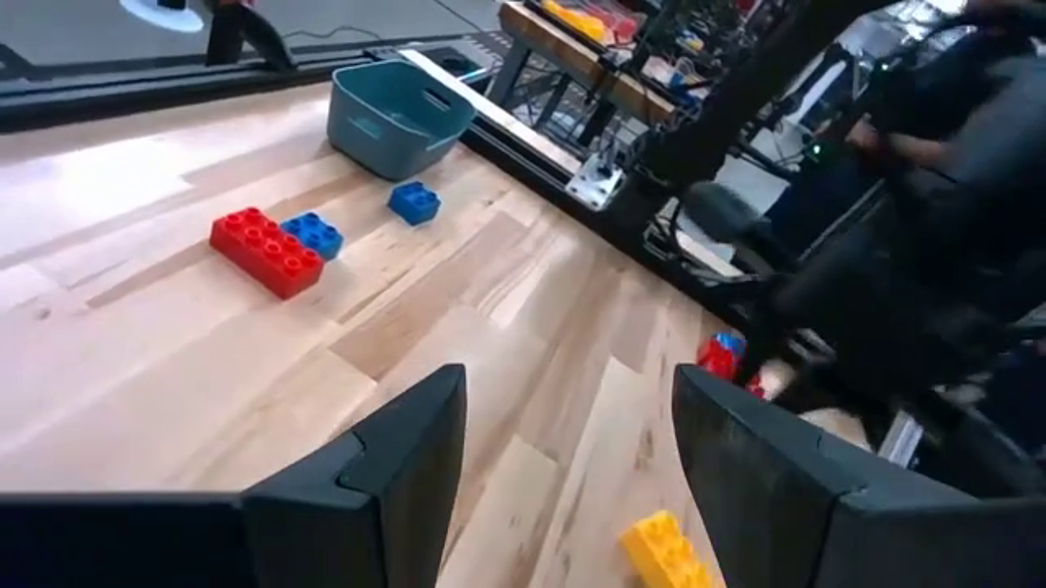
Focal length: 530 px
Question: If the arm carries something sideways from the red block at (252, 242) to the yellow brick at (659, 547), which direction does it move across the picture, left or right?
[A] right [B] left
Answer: A

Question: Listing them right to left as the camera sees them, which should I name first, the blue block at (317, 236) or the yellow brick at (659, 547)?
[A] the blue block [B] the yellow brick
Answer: B

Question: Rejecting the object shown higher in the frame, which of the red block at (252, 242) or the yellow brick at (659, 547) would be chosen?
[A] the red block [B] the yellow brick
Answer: B

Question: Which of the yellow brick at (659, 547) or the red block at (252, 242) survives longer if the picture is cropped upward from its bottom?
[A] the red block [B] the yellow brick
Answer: A

